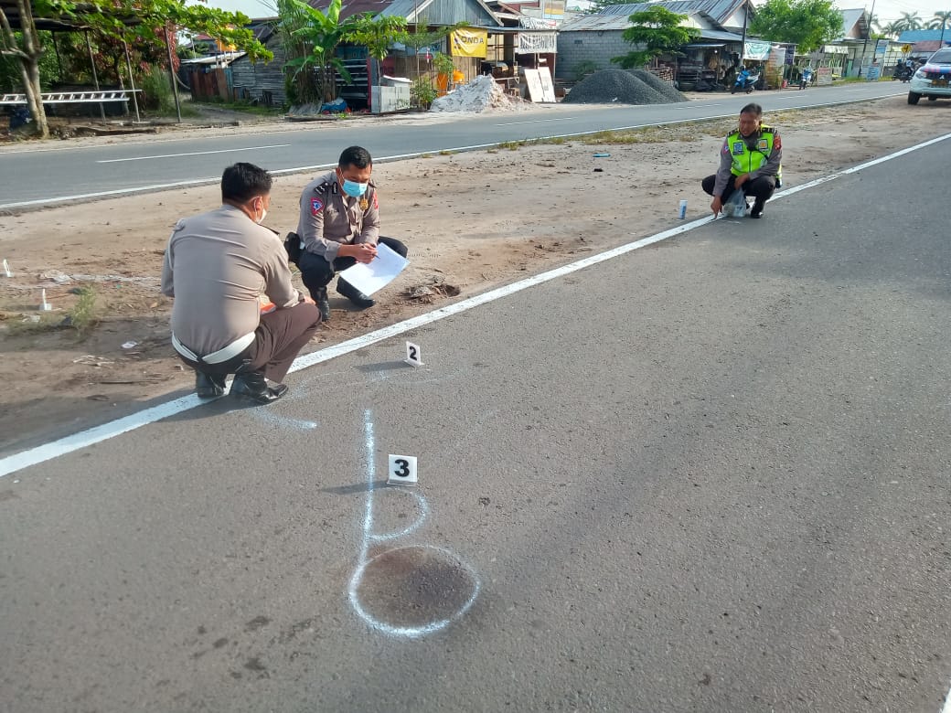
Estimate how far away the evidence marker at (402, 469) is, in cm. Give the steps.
Edges: (402, 455), (402, 484)
Physical size across the view ≈ 13.9 cm
Size in the image = 484 - 455 = 29 px
Focal length ≈ 710 px
Depth = focal length × physical size / size in the image = 710 × 13.9 / 29 = 340.3 cm
